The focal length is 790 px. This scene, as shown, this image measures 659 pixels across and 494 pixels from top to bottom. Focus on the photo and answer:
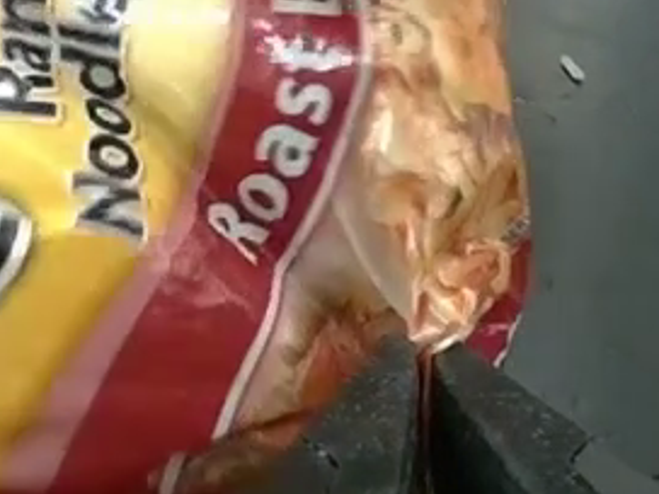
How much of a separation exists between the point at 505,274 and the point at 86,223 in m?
0.058

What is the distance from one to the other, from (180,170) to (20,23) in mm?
26

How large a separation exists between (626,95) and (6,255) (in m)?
0.105

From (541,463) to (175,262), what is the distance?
0.046 metres

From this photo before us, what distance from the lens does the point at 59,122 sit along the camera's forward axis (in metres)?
0.090

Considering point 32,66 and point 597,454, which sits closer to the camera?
point 597,454

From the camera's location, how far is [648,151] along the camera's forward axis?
13.1cm

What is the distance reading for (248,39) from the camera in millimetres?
100

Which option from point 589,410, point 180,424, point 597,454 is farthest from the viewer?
point 589,410

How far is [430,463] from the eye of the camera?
0.304 ft

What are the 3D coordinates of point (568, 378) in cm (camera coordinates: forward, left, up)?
(11.4, -3.5, -1.9)

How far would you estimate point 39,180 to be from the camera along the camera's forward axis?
0.087 metres

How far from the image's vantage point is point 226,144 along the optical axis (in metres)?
0.098

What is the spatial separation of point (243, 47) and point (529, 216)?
0.055m

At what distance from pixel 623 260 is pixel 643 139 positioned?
0.079 ft

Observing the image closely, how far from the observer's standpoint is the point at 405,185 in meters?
0.103

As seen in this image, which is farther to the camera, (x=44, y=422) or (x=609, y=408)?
(x=609, y=408)

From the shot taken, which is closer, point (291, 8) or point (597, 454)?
point (597, 454)

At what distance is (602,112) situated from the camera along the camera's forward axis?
136 mm

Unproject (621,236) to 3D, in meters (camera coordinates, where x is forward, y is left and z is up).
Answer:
(0.124, -0.047, 0.002)

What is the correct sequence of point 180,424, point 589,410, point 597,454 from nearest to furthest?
point 597,454 → point 180,424 → point 589,410

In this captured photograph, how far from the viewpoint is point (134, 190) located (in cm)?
9.1

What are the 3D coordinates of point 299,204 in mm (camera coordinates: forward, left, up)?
(101, 4, 5)
